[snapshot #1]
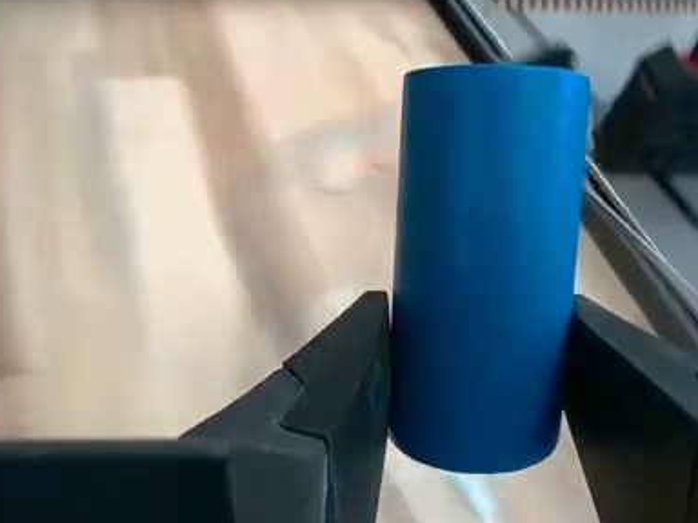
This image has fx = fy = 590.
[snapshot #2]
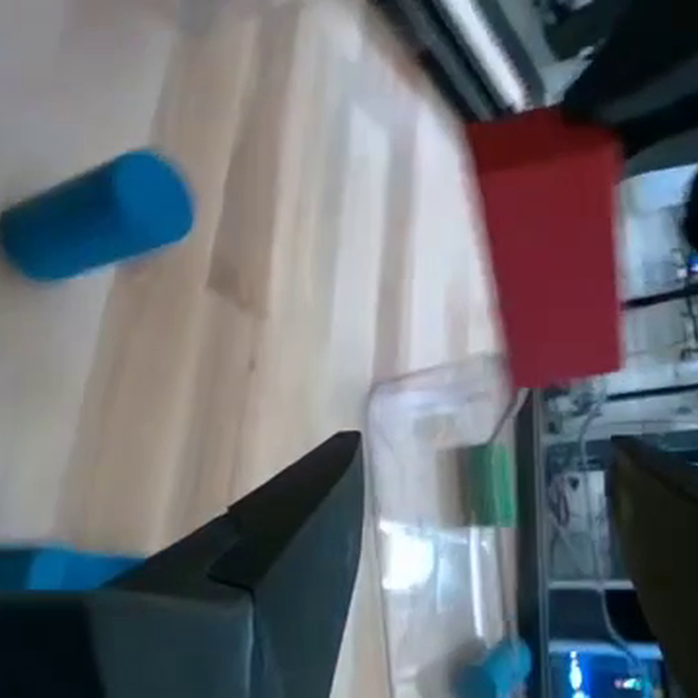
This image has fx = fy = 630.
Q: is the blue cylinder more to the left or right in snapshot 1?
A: right
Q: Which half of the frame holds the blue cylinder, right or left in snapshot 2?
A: left
